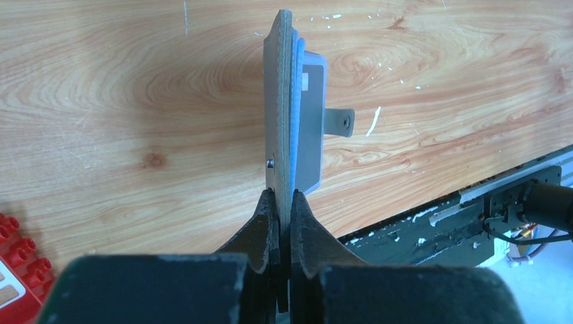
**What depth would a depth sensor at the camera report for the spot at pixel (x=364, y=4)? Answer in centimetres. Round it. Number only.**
28

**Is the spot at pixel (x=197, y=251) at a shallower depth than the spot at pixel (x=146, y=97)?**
no

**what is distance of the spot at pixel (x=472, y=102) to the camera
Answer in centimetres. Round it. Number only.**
38

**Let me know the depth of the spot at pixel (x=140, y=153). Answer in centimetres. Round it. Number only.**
22

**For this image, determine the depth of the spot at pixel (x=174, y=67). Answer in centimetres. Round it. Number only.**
22

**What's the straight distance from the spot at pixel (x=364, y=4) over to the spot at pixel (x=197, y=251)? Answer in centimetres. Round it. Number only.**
27

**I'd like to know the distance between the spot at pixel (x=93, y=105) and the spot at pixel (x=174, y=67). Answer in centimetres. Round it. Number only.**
6

